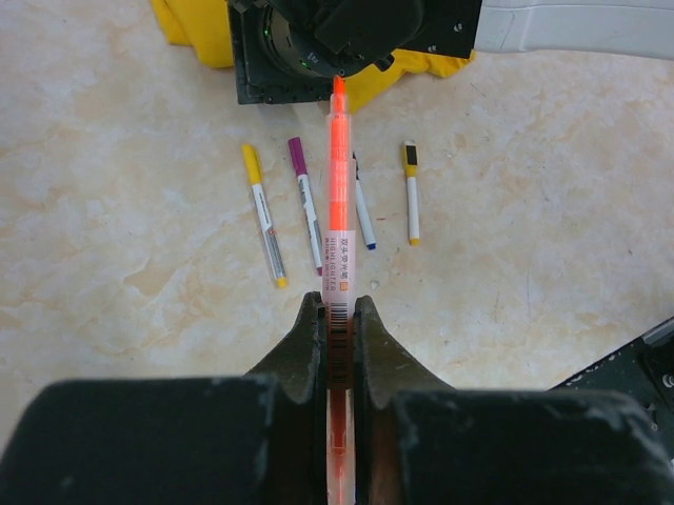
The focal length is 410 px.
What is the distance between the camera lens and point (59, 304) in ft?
1.09

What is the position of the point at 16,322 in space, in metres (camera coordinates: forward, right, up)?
(0.321, -0.257, -0.055)

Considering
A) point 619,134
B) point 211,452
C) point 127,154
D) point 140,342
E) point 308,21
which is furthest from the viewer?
point 619,134

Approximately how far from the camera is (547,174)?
47.6 centimetres

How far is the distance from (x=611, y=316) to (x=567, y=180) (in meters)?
0.16

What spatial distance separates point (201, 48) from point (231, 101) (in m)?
0.05

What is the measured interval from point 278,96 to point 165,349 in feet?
0.75

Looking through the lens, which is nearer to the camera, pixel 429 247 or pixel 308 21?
pixel 308 21

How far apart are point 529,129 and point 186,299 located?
1.392ft

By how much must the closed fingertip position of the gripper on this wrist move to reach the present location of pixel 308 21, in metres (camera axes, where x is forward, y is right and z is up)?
(0.067, -0.019, 0.142)

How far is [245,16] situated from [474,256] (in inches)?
11.88

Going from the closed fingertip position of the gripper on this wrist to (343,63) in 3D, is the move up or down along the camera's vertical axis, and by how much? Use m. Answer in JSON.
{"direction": "up", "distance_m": 0.125}

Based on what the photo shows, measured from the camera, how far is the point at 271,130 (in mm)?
412

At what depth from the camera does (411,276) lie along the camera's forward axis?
407mm

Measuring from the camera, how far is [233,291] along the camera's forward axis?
14.36 inches

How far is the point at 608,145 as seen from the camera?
1.673 ft

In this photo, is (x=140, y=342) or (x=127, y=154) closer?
(x=140, y=342)

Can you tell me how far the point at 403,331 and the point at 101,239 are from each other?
0.925 feet

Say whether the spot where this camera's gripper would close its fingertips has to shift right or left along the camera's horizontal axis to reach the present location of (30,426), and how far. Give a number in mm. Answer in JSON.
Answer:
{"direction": "left", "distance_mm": 27}

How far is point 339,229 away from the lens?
4.72 inches

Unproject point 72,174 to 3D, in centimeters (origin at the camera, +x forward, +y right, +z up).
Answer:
(35.8, -23.8, 7.0)

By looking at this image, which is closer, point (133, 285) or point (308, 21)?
point (308, 21)

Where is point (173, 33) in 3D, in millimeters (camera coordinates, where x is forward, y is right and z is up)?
(403, -168, 218)

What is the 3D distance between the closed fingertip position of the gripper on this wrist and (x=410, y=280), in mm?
265

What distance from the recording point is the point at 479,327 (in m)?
0.41

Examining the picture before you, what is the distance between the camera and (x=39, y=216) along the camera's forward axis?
34.4 centimetres

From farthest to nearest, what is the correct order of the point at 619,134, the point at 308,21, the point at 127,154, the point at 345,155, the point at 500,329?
1. the point at 619,134
2. the point at 500,329
3. the point at 127,154
4. the point at 308,21
5. the point at 345,155
